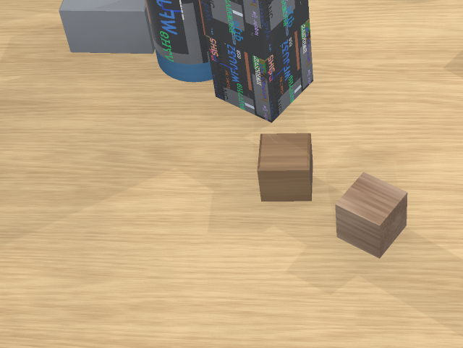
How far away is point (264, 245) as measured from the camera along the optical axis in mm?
552

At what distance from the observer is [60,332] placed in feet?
1.73

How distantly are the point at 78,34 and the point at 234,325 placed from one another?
247 mm

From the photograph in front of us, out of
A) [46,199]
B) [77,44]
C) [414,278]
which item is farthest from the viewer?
[77,44]

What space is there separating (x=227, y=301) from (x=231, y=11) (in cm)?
16.2

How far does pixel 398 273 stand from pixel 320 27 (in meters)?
0.21

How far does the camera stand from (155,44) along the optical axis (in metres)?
0.65

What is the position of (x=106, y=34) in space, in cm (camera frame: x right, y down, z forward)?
(-8.1, -9.1, 66.4)

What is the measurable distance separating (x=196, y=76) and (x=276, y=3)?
0.10m

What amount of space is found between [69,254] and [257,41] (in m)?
0.16

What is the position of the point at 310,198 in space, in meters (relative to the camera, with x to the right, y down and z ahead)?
(0.044, 0.013, 0.566)

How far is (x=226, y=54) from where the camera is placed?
598 millimetres

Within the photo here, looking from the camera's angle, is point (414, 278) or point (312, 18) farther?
point (312, 18)

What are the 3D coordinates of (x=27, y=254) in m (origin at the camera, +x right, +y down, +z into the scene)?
(-0.114, 0.045, 0.566)

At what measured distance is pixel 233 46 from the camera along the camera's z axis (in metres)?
0.59

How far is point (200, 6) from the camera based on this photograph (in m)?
0.61

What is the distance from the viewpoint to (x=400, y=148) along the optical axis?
590 millimetres

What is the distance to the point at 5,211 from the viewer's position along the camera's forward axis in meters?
0.59

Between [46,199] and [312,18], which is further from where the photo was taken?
[312,18]

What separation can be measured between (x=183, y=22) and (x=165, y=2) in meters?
0.02

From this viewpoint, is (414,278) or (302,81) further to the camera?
(302,81)

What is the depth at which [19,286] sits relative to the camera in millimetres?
551

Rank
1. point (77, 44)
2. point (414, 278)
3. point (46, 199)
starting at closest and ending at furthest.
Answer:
point (414, 278), point (46, 199), point (77, 44)
